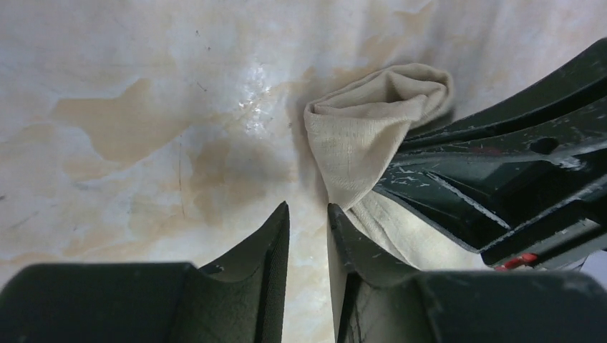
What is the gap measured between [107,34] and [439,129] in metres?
0.142

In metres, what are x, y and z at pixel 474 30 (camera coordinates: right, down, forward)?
(0.104, -0.089, 0.193)

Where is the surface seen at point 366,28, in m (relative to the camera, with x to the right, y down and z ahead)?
(0.028, -0.070, 0.151)

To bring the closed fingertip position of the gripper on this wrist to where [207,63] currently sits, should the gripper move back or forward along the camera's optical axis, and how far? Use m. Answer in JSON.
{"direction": "back", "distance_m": 0.030}

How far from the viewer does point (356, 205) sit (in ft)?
0.618

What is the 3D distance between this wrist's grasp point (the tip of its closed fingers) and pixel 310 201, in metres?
0.028

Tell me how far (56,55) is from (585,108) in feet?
0.629

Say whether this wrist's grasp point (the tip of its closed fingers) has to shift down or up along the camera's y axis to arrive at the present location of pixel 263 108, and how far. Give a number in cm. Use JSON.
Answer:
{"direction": "up", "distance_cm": 4.7}

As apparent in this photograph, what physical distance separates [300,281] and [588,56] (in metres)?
0.187

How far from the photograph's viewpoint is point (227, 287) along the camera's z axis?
0.043 metres

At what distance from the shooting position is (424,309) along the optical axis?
0.122ft

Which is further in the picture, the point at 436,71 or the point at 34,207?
the point at 436,71

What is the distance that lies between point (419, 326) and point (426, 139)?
12.3 cm

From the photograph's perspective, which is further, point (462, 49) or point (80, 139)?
point (462, 49)

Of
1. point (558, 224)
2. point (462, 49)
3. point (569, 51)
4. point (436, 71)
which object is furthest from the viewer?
point (569, 51)

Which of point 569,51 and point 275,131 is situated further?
point 569,51

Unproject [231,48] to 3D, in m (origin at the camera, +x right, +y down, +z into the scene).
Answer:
(-0.030, -0.049, 0.122)

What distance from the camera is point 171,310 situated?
3.3 centimetres

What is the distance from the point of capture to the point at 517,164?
0.138 metres

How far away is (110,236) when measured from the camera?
0.125 metres

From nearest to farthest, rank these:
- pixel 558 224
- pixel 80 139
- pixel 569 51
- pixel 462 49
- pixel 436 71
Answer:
pixel 80 139 → pixel 558 224 → pixel 436 71 → pixel 462 49 → pixel 569 51

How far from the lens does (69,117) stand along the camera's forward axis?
0.103 meters

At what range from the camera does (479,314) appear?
30 millimetres

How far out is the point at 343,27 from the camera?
0.144m

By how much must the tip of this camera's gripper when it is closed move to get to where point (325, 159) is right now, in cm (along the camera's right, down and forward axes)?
(0.8, -2.5, 0.7)

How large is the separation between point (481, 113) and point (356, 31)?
0.073 metres
